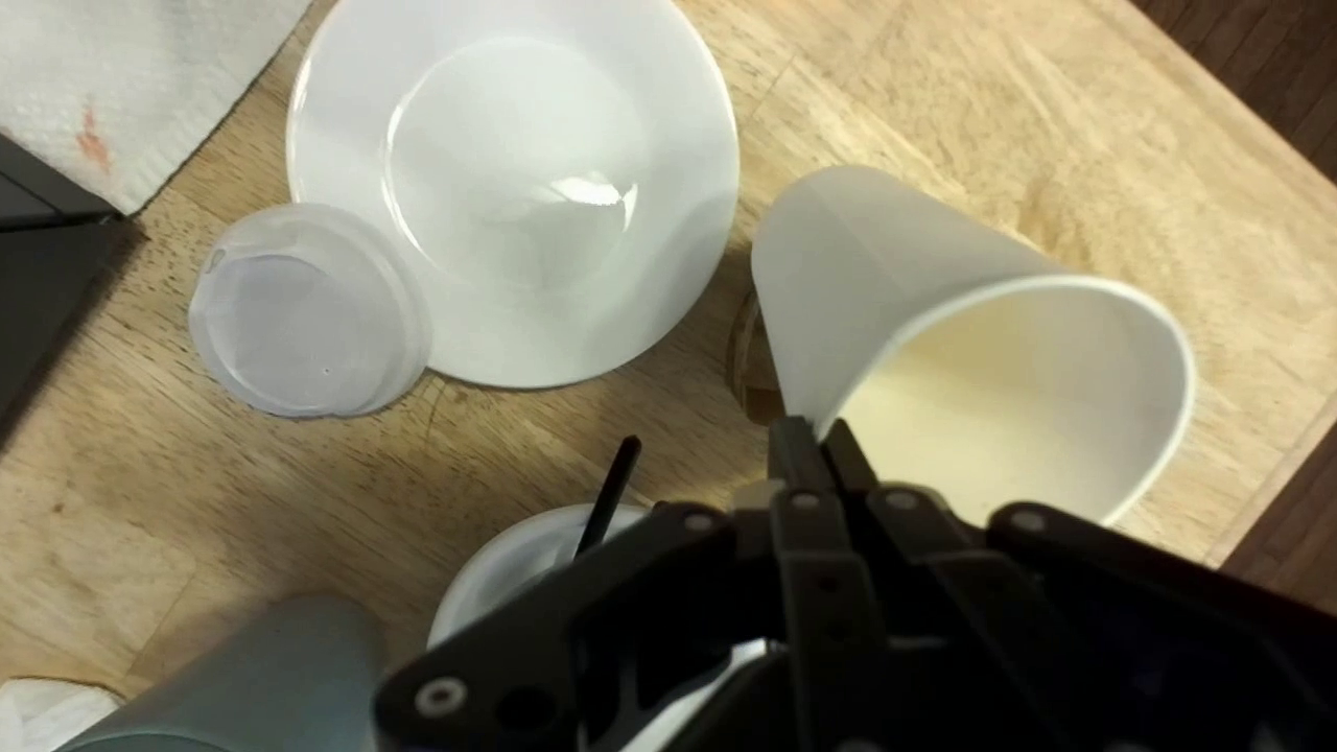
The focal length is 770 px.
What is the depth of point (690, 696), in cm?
11.9
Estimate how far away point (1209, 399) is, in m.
0.35
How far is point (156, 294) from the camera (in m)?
0.31
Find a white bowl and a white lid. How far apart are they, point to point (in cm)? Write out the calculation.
White bowl: at (513, 123), depth: about 30.4 cm
White lid: at (308, 306), depth: about 28.3 cm
Difference across the image: about 10.3 cm
Depth difference = 30.4 - 28.3 = 2.1 cm
Total distance = sqrt(difference across the image^2 + depth difference^2) = sqrt(10.3^2 + 2.1^2) = 10.5 cm
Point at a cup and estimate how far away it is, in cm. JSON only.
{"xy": [1000, 367], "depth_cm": 22.2}
